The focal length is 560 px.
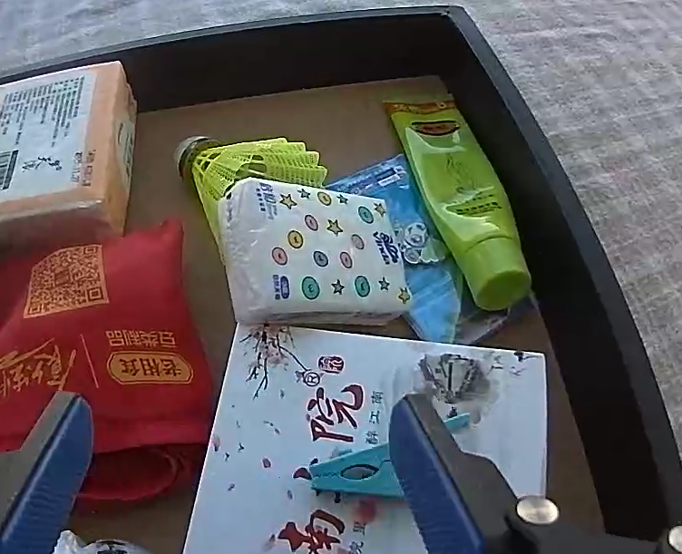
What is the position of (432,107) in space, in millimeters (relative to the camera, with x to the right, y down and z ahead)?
(57, -100, 320)

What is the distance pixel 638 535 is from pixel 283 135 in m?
0.270

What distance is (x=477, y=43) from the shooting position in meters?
0.292

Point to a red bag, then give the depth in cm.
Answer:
[92,339], 19.2 cm

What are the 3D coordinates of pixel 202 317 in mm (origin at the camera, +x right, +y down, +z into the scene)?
(-63, 19, 249)

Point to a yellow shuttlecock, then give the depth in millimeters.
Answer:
(246,169), 227 millimeters

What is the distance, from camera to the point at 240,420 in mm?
187

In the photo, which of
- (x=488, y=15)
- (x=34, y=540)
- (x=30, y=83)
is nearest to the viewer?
(x=34, y=540)

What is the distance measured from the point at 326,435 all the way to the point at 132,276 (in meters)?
0.098

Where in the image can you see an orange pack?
[47, 169]

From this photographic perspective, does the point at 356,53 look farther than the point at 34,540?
Yes

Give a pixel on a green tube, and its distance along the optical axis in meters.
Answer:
(464, 203), 0.259 meters

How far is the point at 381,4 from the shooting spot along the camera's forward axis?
1.291ft

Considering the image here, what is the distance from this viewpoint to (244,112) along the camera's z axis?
1.053ft

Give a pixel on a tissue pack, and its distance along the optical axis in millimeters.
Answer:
[311, 259], 205 millimeters

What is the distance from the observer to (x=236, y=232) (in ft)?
0.672

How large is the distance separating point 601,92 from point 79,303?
353mm

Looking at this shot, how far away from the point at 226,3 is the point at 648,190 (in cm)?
33.2

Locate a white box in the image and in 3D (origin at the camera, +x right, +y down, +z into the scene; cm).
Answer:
(365, 521), at (1.0, 7.9, 17.0)

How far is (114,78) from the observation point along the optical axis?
0.887 feet

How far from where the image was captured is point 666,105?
347 millimetres

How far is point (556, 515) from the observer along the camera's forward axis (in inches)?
3.11

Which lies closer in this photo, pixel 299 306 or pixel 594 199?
pixel 299 306
